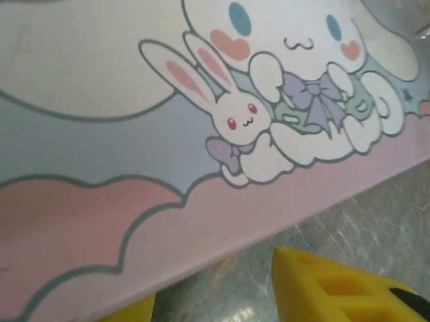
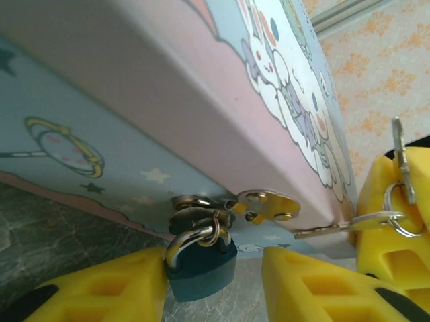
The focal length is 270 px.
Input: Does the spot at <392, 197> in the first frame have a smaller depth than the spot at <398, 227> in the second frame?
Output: No
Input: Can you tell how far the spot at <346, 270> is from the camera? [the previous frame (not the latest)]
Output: ~72 millimeters
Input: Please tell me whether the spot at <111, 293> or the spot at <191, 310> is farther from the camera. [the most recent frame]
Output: The spot at <191, 310>
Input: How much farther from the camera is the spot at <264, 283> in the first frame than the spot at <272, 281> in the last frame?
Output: 50 millimeters
